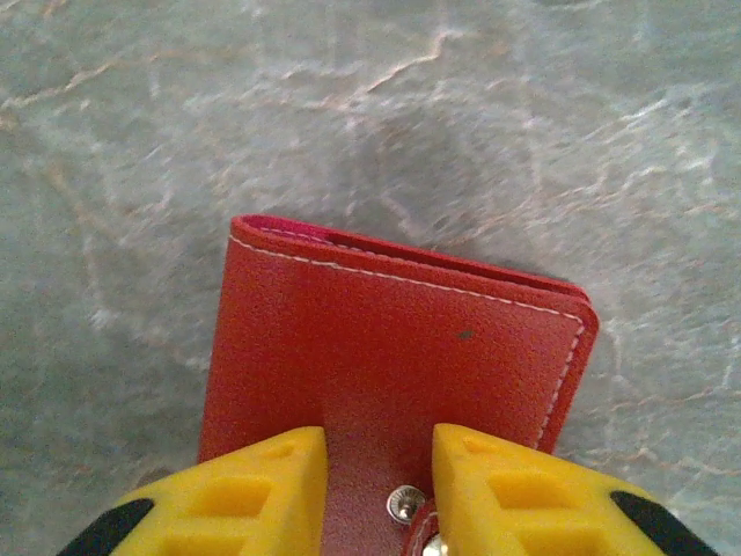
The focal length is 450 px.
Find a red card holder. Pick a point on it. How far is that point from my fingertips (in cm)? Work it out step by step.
Where the fingertips would meet: at (376, 444), depth ≈ 9.3 cm
Red card holder: at (374, 341), depth ≈ 8.7 cm
Ahead = object depth - fingertip depth = 8.7 - 9.3 = -0.6 cm
Right of the fingertips ≈ 0.0 cm
Down from the fingertips ≈ -2.2 cm
Total distance = sqrt(ahead^2 + right^2 + down^2) = sqrt((-0.6)^2 + 0.0^2 + (-2.2)^2) = 2.3 cm
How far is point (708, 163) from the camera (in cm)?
8.9
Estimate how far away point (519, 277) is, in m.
0.092
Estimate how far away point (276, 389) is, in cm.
9.0
